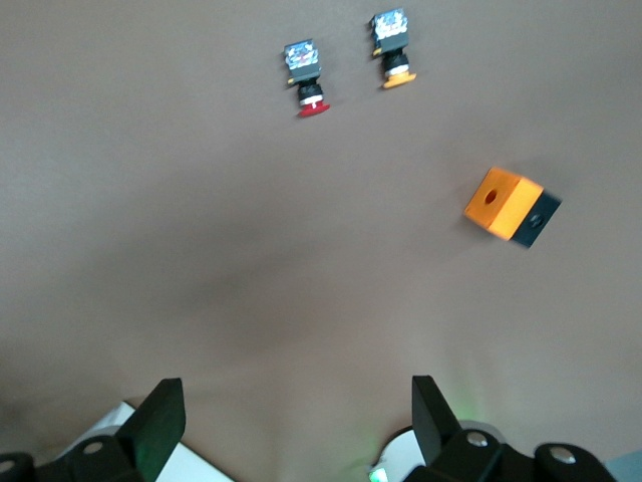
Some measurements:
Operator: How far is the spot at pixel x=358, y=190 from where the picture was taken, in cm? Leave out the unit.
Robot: 52
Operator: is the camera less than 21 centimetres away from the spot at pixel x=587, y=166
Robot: No.
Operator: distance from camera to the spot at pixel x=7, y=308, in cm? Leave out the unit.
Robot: 53
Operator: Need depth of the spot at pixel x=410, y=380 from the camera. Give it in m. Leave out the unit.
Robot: 0.64
